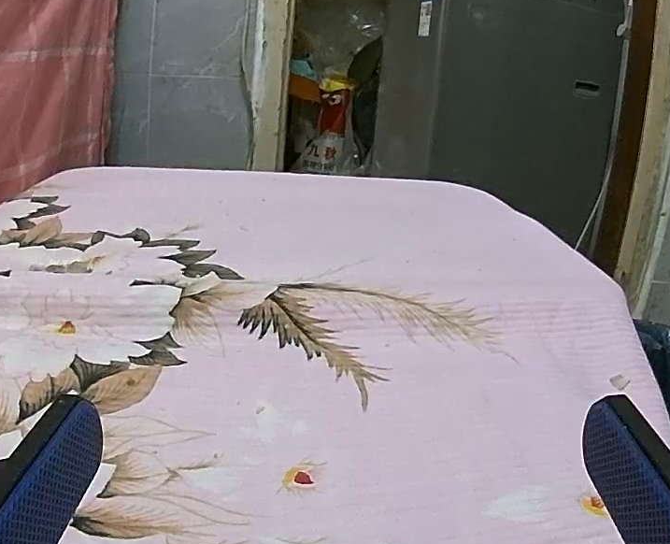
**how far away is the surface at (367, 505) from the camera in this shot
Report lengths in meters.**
0.171 m

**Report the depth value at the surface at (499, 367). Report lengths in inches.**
10.1 in

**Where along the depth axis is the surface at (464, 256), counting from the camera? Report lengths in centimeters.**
37.5 cm

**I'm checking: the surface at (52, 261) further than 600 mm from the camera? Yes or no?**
no

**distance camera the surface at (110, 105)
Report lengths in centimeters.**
78.9 cm

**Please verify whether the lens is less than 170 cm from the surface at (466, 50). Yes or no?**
yes

